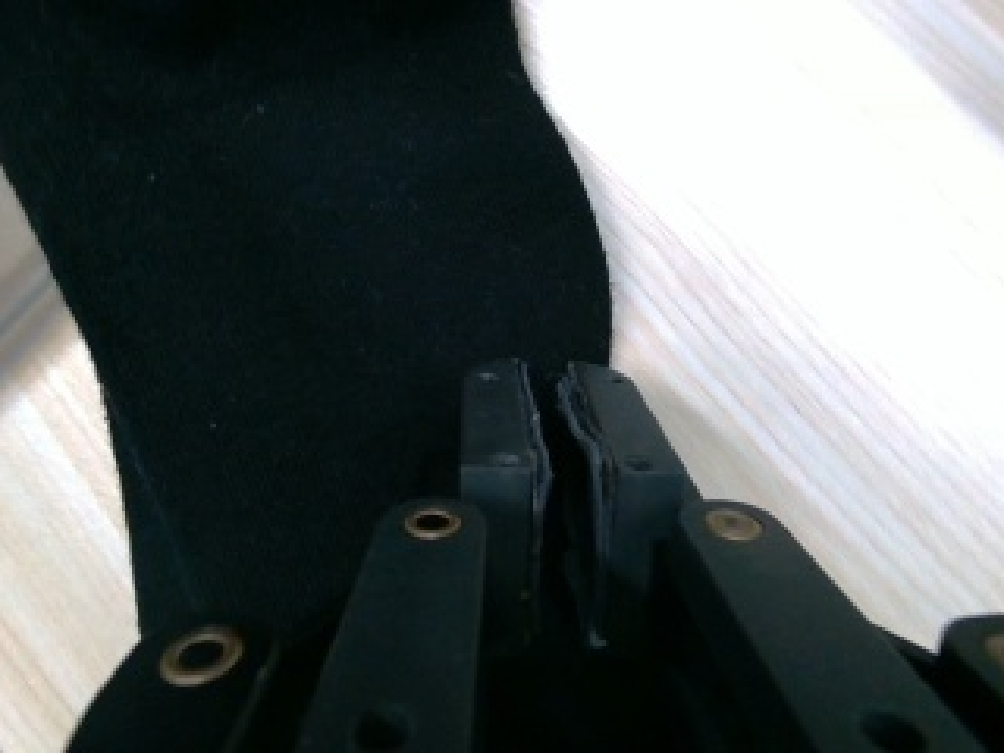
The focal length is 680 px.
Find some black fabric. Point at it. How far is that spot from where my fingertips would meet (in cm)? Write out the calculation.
Where the fingertips would meet: pixel (536, 415), depth ≈ 11.2 cm
Black fabric: pixel (287, 164), depth ≈ 10.7 cm
Forward = object depth - fingertip depth = 10.7 - 11.2 = -0.5 cm
Right of the fingertips ≈ -3.9 cm
Down from the fingertips ≈ -4.0 cm
Straight-line distance = √(forward² + right² + down²) = √((-0.5)² + (-3.9)² + (-4.0)²) = 5.6 cm
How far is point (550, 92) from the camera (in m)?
0.12
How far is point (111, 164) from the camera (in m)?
0.11
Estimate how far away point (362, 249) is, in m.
0.10
